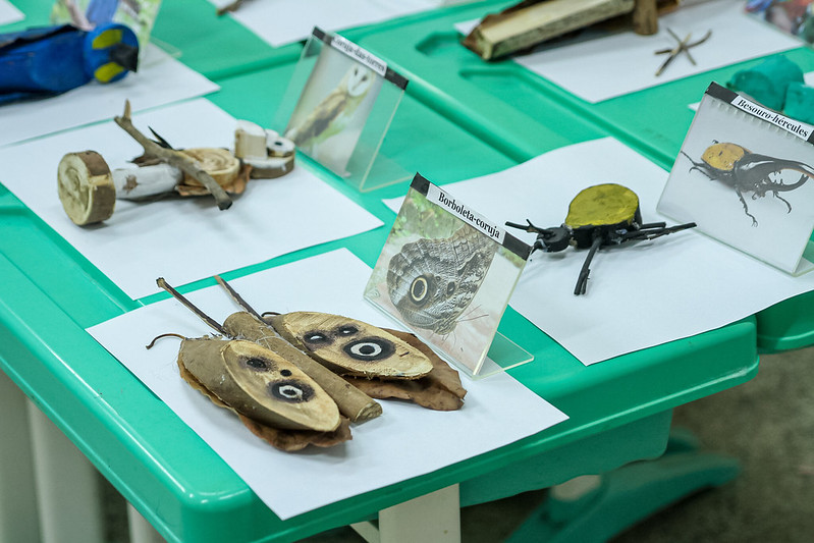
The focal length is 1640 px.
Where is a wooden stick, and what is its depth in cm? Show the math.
Pixel: (174, 158)
Edge pixels: (113, 117), (230, 202)
Apparent size = sqrt((230 - 113)**2 + (202 - 117)**2) = 145 px
True size ~ 11.5 cm
Depth = focal length * true size / apparent size = 1640 * 11.5 / 145 = 130.1 cm
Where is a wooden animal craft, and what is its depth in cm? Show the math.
Pixel: (301, 372)
Edge pixels: (178, 360), (463, 390)
Apparent size = sqrt((463 - 178)**2 + (390 - 360)**2) = 287 px
True size ~ 18.6 cm
Depth = focal length * true size / apparent size = 1640 * 18.6 / 287 = 106.3 cm
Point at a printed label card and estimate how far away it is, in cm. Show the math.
Pixel: (448, 276)
Edge pixels: (410, 188), (503, 368)
Apparent size = sqrt((503 - 410)**2 + (368 - 188)**2) = 203 px
True size ~ 14.0 cm
Depth = focal length * true size / apparent size = 1640 * 14.0 / 203 = 113.1 cm
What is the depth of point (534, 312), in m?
1.19
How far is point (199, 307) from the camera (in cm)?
117.2
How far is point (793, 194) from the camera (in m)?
1.21
